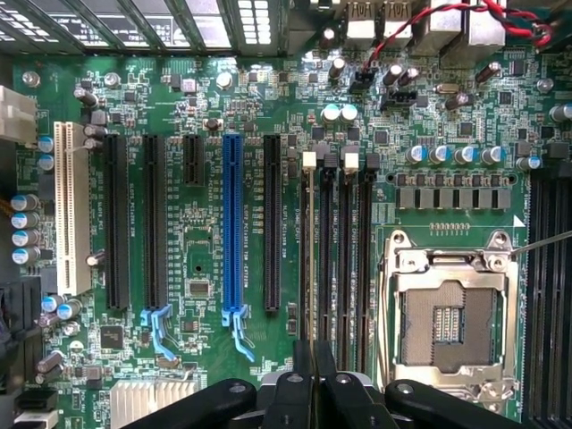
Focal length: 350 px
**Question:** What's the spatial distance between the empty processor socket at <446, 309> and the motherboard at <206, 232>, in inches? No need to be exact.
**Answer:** 5 inches

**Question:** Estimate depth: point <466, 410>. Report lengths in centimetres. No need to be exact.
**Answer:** 8 centimetres

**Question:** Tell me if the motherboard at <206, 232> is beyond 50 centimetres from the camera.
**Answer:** Nope

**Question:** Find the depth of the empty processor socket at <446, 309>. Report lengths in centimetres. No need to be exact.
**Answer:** 19 centimetres

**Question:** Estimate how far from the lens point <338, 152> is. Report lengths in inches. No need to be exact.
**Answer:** 7 inches

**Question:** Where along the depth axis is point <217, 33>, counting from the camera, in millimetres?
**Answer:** 167 millimetres

